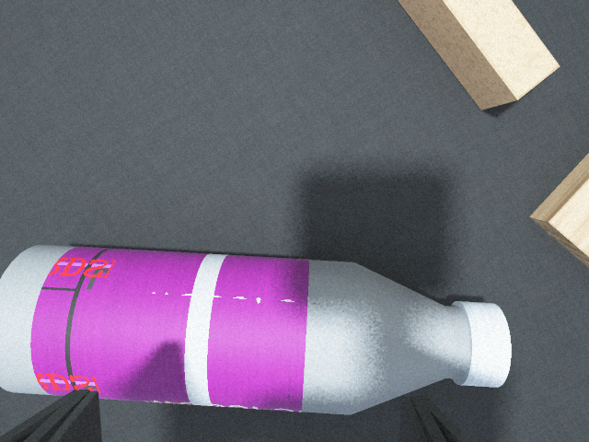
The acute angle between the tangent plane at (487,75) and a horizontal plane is 90 degrees.
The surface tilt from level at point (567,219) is 0 degrees.
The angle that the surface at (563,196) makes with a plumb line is 0 degrees.
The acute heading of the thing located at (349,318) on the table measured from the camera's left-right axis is 3 degrees.
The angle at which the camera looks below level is 82 degrees.
